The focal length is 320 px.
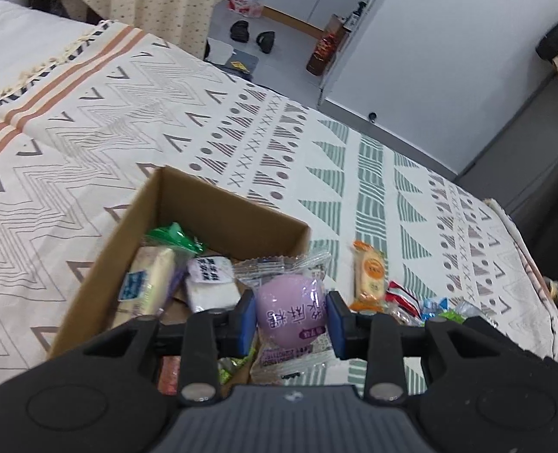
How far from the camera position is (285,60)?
1.846 meters

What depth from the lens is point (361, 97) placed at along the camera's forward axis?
5.032ft

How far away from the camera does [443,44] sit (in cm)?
119.2

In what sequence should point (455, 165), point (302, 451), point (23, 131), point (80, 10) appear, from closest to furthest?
point (302, 451) → point (23, 131) → point (80, 10) → point (455, 165)

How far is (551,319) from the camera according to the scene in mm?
475

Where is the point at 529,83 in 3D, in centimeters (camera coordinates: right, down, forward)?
(128.7, -73.8, 115.3)

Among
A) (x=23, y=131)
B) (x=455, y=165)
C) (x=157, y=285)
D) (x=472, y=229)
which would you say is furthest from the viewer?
(x=455, y=165)

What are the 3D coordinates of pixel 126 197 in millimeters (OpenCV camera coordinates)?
(-186, -34, 357)

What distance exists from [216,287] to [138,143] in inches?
10.23

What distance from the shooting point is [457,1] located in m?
1.009

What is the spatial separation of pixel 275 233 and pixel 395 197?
35.4 cm

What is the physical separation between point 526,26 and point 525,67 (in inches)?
8.95

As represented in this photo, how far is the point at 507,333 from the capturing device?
46.4 cm

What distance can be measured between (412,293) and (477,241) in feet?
0.914

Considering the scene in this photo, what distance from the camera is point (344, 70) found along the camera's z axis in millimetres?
1445

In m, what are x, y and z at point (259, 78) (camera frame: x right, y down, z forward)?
(-0.110, -0.793, 1.587)

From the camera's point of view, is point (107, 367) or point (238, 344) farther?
point (238, 344)

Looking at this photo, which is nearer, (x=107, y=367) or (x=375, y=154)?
(x=107, y=367)

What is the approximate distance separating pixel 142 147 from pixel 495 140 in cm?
176.7

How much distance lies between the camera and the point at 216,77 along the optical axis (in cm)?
59.9

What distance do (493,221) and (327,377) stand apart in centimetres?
61.9

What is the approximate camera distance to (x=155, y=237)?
0.967 ft

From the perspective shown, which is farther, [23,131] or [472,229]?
[472,229]
